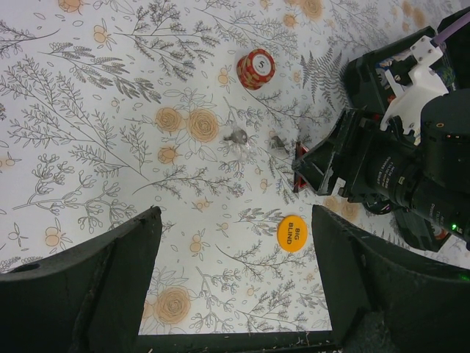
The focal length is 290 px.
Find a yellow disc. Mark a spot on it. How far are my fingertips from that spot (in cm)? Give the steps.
Where the fingertips would meet: pixel (235, 215), depth ≈ 14.9 cm
Yellow disc: pixel (292, 232), depth ≈ 38.6 cm
Forward = object depth − fingertip depth = 38.6 − 14.9 = 23.7 cm
Right of the fingertips ≈ 7.3 cm
Down from the fingertips ≈ 5.4 cm
Total distance = √(forward² + right² + down²) = √(23.7² + 7.3² + 5.4²) = 25.4 cm
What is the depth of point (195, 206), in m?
0.326
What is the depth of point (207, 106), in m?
0.340
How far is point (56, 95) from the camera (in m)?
0.267
